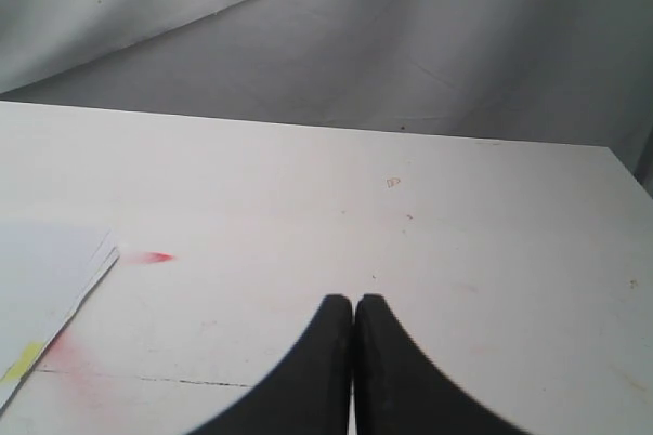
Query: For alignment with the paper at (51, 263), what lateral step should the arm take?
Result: Something like 22.4 centimetres left.
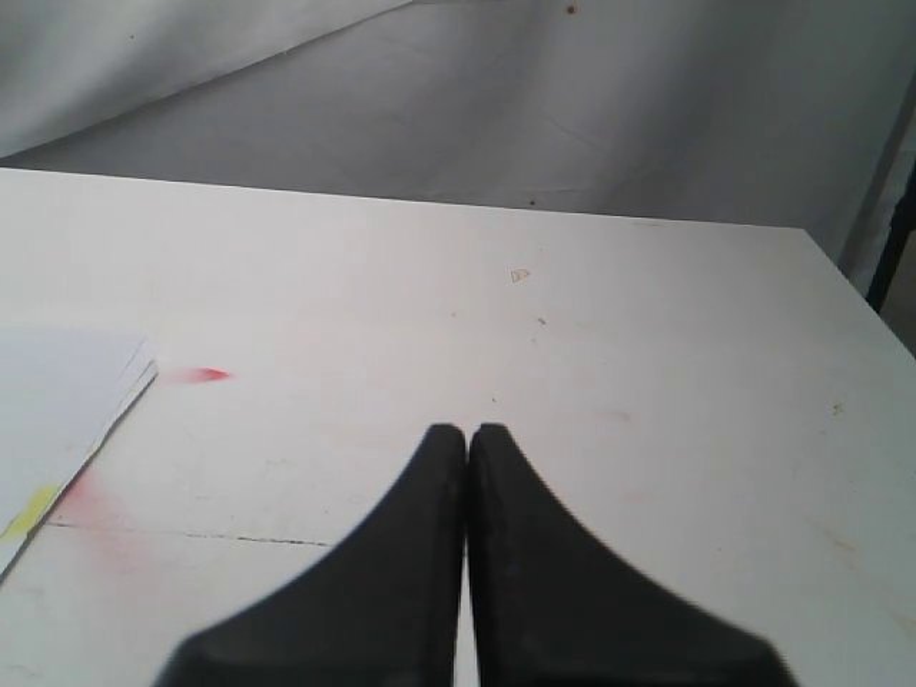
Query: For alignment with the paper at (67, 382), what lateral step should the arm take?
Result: Something like 22.4 centimetres left.
